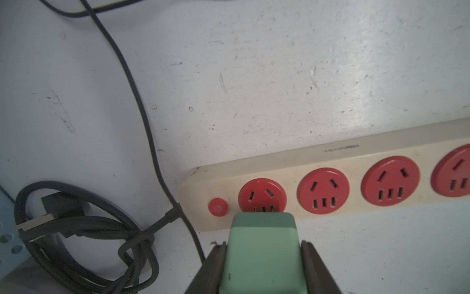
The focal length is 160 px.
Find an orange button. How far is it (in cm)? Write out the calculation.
Position in the image: (218, 207)
Endpoints: (208, 207), (228, 207)
Size in pixels = 228 - 208 = 20 px
Actual size ≈ 1.6 cm
Depth = focal length * actual size / size in pixels = 160 * 1.6 / 20 = 12.8 cm
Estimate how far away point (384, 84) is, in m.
0.12
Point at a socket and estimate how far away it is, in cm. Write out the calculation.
Position in the image: (262, 195)
Endpoints: (238, 194), (286, 195)
Size in pixels = sqrt((286 - 238)^2 + (195 - 194)^2) = 48 px
Actual size ≈ 3.4 cm
Depth = focal length * actual size / size in pixels = 160 * 3.4 / 48 = 11.3 cm
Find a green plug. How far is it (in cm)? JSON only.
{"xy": [262, 241], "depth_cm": 8.5}
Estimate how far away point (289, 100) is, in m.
0.13
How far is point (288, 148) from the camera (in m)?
0.14
